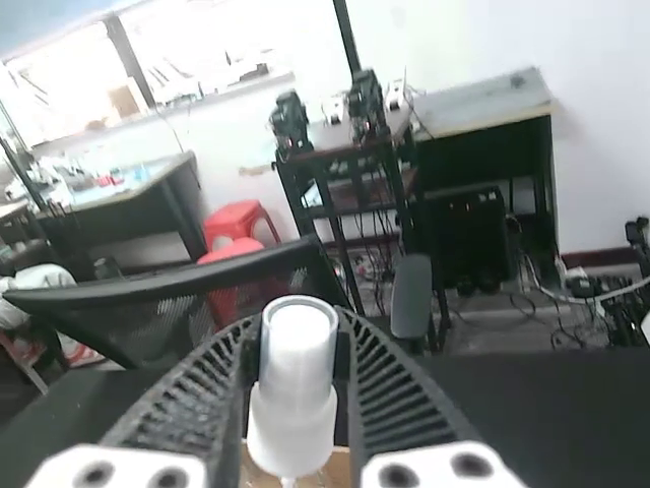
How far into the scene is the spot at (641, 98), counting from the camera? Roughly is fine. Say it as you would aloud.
Four feet
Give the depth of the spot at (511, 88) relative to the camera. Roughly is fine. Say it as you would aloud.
Five feet
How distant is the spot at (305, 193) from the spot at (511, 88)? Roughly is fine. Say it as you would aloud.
Two feet
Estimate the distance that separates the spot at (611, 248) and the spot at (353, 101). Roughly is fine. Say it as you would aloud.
Four feet
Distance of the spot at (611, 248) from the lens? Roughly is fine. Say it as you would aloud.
Five feet
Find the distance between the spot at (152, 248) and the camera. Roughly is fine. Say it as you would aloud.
Seven feet
